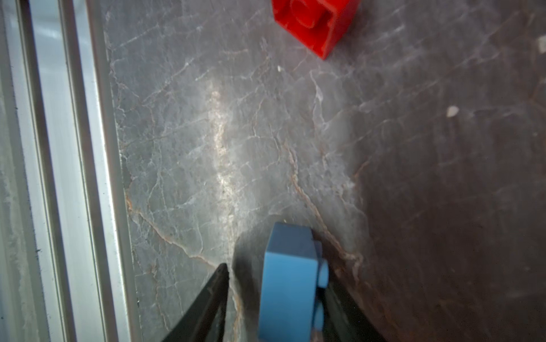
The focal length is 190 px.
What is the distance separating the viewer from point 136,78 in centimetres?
10.8

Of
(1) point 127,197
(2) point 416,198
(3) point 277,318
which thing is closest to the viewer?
(3) point 277,318

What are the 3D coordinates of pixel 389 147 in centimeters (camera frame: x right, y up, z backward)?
(5.7, 0.8, -9.2)

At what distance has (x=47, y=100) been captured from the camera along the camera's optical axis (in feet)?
0.378

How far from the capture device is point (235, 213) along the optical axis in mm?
103

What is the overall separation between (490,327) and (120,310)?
19.4 centimetres

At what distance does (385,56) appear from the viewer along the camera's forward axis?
0.090 metres

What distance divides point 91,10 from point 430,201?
20.5cm

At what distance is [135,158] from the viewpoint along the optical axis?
0.110 metres

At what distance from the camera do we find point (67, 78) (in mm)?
113

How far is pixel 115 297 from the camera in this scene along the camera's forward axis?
0.115 meters

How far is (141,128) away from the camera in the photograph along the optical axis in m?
0.109

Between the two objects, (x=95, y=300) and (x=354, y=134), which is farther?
(x=95, y=300)

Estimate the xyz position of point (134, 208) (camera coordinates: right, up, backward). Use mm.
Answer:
(-79, -23, -111)

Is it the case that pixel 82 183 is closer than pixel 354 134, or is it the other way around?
pixel 354 134

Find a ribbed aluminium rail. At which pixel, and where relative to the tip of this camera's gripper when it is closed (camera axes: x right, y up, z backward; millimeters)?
(74, 148), offset (-116, 60, -20)

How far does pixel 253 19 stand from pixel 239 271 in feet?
0.405

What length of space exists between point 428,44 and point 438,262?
9.5 cm

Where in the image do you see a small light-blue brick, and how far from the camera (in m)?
[291, 266], 0.068 m
